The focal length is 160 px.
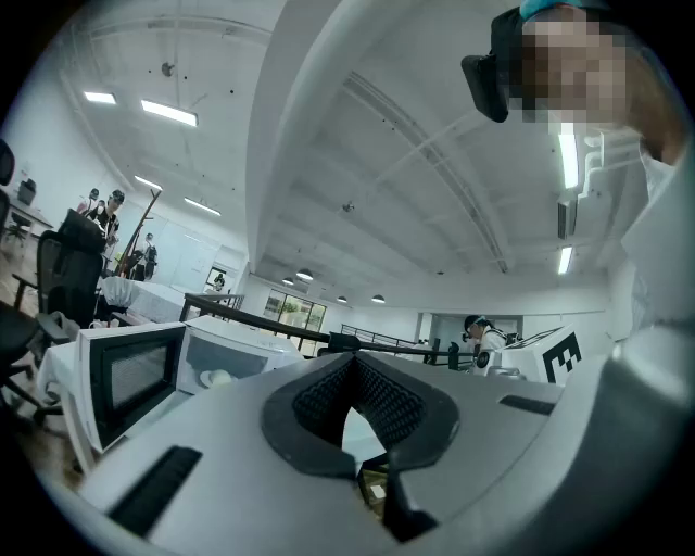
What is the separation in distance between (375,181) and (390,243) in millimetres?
1925

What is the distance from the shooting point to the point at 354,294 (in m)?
6.306

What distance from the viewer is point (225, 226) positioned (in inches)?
166.89

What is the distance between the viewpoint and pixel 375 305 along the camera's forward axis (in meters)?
6.221

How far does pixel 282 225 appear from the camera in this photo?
14.795 feet

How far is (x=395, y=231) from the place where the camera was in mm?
3788

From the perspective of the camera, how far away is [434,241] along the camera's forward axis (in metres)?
3.709

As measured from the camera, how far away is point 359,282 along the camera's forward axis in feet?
20.920

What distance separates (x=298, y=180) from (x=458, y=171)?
2854 millimetres

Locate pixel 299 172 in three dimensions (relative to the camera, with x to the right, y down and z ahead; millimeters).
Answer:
(-960, -1979, 2788)

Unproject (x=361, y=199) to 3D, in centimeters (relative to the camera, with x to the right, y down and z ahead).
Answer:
(24.0, -152.7, 313.5)

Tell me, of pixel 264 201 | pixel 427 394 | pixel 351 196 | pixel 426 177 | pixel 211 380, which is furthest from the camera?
pixel 351 196

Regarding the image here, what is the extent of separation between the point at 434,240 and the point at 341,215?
7.609 feet

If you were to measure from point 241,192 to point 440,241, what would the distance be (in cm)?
521.4

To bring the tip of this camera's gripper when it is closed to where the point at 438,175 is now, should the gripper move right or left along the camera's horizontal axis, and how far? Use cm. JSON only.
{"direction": "right", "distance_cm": 123.6}

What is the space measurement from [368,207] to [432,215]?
52.09 inches

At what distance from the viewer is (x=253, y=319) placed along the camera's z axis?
112.9cm

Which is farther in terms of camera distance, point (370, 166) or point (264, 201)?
point (370, 166)

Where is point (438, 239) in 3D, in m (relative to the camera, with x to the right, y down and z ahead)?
(2.121, -0.845, 3.592)

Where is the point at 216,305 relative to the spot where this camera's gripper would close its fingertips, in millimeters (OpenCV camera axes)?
(-977, 173, 891)

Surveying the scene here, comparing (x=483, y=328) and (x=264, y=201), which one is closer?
(x=483, y=328)

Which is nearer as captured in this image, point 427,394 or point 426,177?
point 427,394

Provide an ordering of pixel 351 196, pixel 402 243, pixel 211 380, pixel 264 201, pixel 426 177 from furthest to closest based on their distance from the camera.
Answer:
1. pixel 402 243
2. pixel 351 196
3. pixel 426 177
4. pixel 264 201
5. pixel 211 380

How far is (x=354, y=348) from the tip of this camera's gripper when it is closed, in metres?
1.404

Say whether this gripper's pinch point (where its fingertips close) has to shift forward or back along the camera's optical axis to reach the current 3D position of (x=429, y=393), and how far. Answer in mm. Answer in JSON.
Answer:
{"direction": "back", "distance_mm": 56}

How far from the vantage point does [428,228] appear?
11.067 feet

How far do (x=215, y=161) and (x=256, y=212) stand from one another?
2610 millimetres
